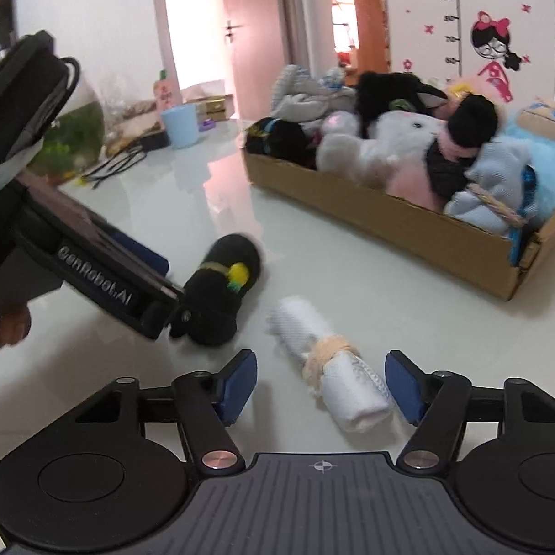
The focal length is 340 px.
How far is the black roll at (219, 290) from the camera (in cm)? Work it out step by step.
Real span ≈ 3.5 cm
Edges: (189, 278), (242, 300)
Span in the image = √((242 - 189)² + (300 - 278)²) = 57 px
Distance from the camera = focal length · real span / span in the image = 340 · 3.5 / 57 = 20.9 cm
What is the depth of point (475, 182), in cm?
18.7
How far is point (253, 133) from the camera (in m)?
0.308
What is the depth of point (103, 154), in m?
0.726
